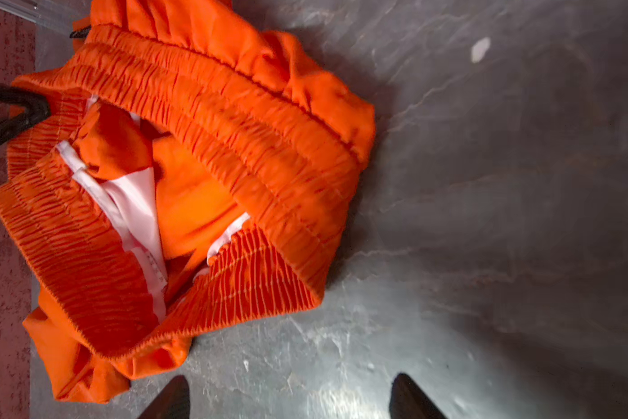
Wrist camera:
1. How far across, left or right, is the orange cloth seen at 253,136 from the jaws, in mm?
left: 13 mm
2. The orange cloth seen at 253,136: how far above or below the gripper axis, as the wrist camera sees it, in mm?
up: 58 mm
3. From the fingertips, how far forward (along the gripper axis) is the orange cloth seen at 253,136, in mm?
74 mm
